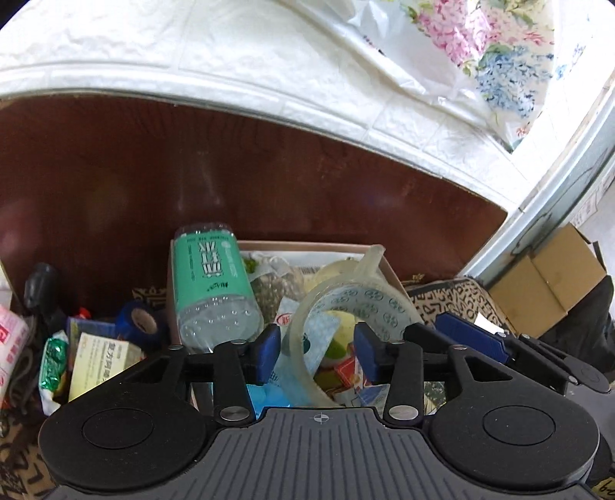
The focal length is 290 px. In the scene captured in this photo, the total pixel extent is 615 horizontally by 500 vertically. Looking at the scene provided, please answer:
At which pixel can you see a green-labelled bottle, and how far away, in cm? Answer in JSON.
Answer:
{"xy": [211, 277], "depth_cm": 18.5}

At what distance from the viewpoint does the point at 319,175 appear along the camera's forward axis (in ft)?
0.877

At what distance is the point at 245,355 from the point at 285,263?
180mm

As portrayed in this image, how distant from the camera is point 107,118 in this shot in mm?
137

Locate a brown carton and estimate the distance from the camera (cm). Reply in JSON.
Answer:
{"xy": [550, 285], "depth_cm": 101.4}

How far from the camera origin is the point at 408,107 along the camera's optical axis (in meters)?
0.273

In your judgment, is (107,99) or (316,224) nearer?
(107,99)

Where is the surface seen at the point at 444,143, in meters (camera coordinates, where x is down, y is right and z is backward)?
(-0.162, 0.175, -0.346)

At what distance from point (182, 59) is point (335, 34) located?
0.116 meters

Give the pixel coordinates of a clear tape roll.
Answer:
(348, 298)

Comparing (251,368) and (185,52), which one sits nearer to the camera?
(251,368)

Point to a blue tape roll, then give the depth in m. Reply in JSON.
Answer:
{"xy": [140, 321], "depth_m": 0.262}

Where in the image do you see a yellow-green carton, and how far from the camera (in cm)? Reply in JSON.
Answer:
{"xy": [100, 362], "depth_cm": 17.7}

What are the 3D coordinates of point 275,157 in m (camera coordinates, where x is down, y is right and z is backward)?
(-0.087, -0.036, -0.231)

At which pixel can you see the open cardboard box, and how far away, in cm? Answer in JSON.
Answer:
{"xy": [308, 245], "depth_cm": 32.1}

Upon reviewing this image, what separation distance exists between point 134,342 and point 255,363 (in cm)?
22.3

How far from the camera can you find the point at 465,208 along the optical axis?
444 mm

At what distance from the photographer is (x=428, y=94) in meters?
0.234

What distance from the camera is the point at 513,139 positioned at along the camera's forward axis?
296mm

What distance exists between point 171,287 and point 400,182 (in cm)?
27.2

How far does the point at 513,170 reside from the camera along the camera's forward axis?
1.671 feet

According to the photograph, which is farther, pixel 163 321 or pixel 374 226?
pixel 374 226

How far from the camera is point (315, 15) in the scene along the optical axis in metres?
0.150
